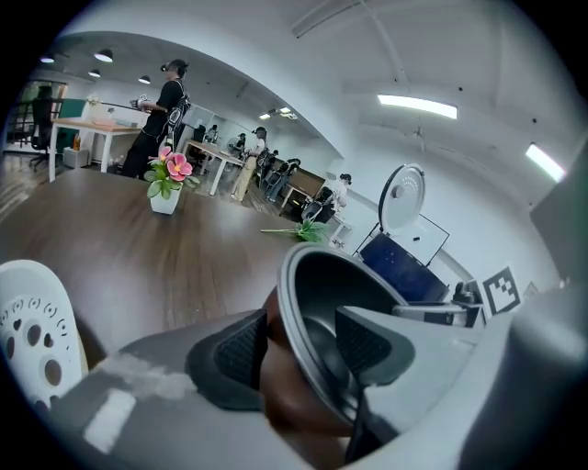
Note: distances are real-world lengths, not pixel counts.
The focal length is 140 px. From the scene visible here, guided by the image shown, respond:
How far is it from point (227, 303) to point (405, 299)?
351 mm

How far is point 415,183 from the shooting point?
0.386 m

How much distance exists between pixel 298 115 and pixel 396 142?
2240mm

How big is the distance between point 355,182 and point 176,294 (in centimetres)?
365.9

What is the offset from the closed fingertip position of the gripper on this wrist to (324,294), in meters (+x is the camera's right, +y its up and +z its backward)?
(0.036, -0.041, -0.122)

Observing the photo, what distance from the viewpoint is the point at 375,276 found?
0.217 meters

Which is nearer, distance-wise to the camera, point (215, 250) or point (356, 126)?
point (215, 250)

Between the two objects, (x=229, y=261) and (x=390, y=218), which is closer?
(x=229, y=261)

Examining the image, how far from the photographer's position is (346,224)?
287.4 cm

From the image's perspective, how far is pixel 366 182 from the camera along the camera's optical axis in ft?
9.544

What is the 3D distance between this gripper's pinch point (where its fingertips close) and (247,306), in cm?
14.9

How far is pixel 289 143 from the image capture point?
4481mm

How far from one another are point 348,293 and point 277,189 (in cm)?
416.9

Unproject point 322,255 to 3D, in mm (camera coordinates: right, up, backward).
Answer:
(27, -17, -156)

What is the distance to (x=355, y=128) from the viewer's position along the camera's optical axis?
8.938 ft

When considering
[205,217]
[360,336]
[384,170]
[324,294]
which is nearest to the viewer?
[360,336]

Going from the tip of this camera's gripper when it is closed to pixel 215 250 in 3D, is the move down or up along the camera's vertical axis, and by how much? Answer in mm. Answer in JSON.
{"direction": "up", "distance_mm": 33}

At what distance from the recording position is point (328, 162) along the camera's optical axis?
3.581 meters

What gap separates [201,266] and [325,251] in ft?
0.720

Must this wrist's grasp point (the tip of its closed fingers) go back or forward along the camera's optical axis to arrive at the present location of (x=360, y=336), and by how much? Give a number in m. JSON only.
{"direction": "back", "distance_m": 0.045}

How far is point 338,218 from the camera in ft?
9.360

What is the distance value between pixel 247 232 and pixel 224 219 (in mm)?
82

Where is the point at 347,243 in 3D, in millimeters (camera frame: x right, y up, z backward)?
(1165, -76, -3252)

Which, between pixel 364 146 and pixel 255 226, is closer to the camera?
pixel 255 226

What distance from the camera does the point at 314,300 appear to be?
23.2 centimetres

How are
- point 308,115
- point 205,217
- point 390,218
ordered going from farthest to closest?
point 308,115 → point 390,218 → point 205,217

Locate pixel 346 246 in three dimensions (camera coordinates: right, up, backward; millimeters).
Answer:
(1149, -144, -3270)
